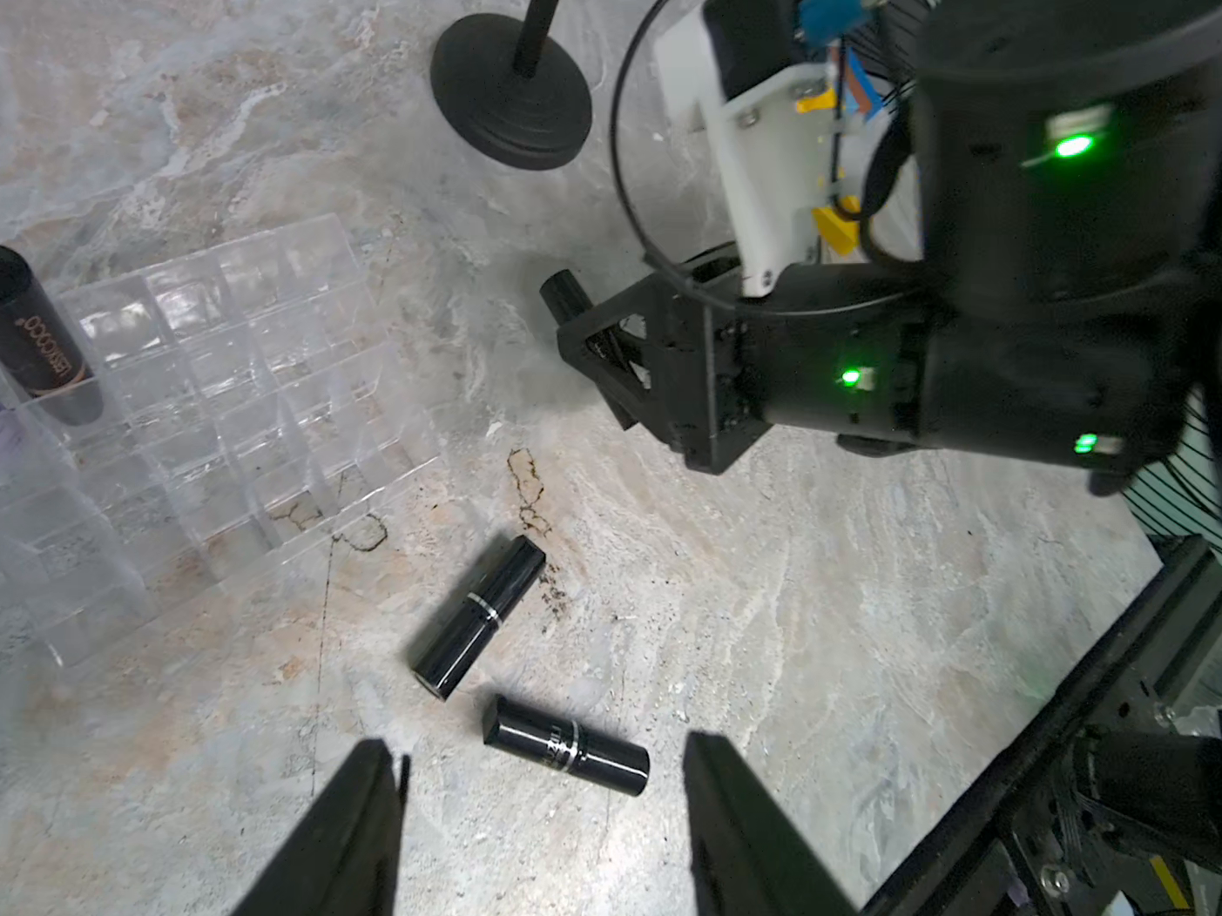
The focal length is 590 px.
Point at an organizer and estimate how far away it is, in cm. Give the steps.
Position in the image: (149, 529)
Opposite edges: (108, 281), (244, 579)
Apparent span = √((244 − 108)² + (579 − 281)²) = 328 px
Actual span ≈ 14.2 cm
Depth = focal length × actual span ÷ apparent span = 590 × 14.2 ÷ 328 = 25.5 cm
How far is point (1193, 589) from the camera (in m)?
0.503
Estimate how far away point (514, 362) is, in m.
0.332
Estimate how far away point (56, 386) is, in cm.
19.4
